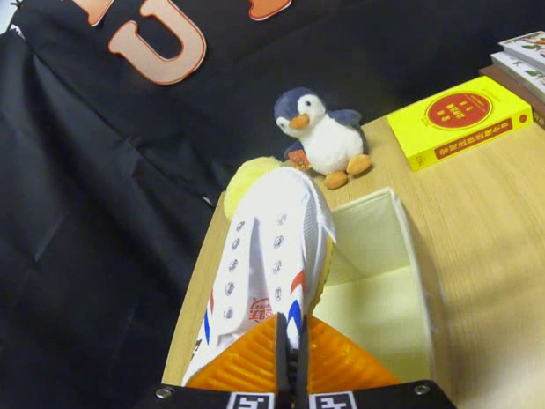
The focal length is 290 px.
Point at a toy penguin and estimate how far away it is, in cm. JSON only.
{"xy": [323, 133], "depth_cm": 54.0}
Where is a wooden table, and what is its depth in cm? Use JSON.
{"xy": [528, 292], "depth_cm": 23.0}
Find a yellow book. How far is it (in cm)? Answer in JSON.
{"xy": [460, 120], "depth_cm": 44.9}
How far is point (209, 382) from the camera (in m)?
0.080
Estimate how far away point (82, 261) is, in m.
0.695
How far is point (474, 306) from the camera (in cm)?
26.7
